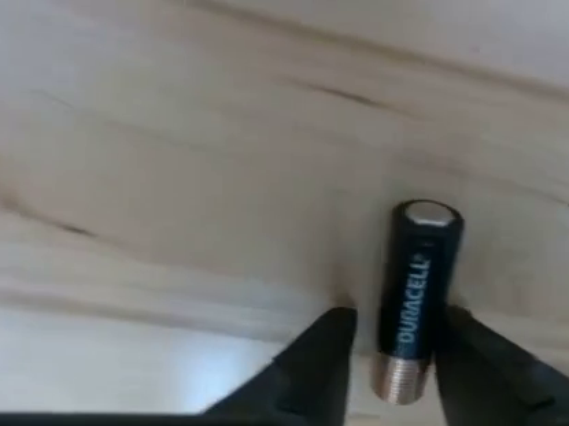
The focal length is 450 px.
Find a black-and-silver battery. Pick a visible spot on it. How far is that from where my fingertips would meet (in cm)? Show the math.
Where the fingertips would meet: at (385, 326), depth ≈ 10.9 cm
Black-and-silver battery: at (427, 221), depth ≈ 7.9 cm
Ahead = object depth - fingertip depth = 7.9 - 10.9 = -3.0 cm
Right of the fingertips ≈ 0.4 cm
Down from the fingertips ≈ -2.4 cm
Distance = √(ahead² + right² + down²) = √((-3.0)² + 0.4² + (-2.4)²) = 3.9 cm
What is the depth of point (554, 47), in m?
0.066
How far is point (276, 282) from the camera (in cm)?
8.8
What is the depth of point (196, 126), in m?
0.069
